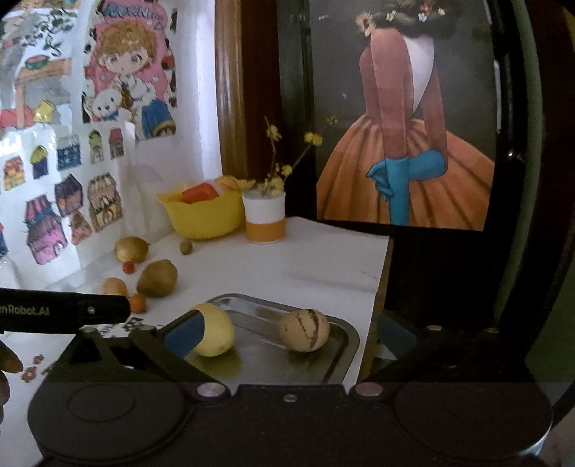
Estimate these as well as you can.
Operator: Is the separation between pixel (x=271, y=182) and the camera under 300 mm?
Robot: No
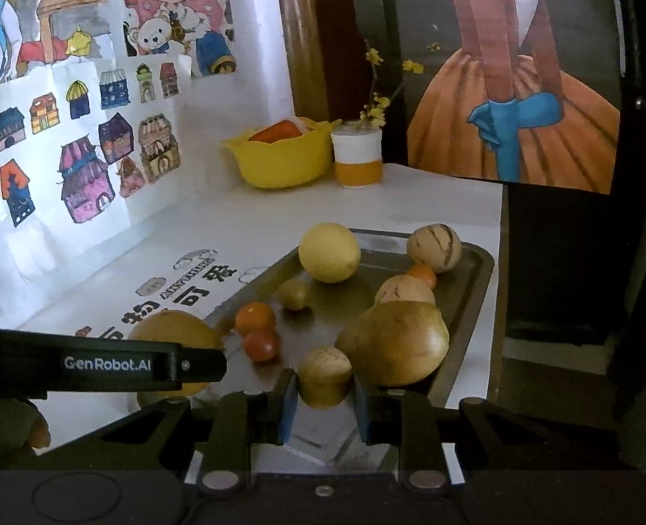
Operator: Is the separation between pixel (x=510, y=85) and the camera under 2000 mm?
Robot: Yes
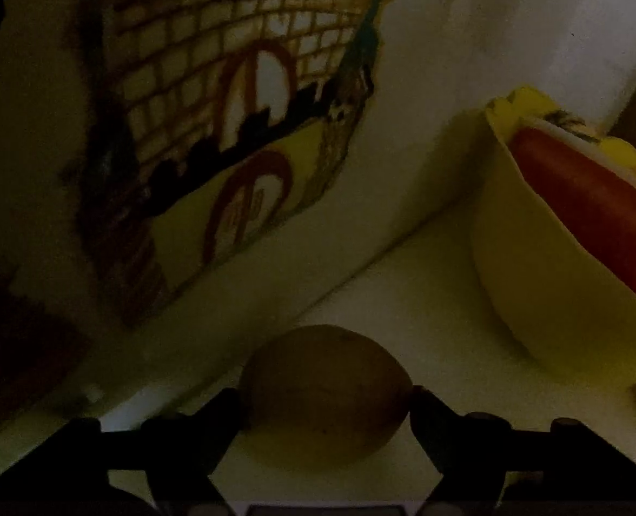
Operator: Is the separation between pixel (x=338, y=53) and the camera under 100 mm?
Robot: Yes
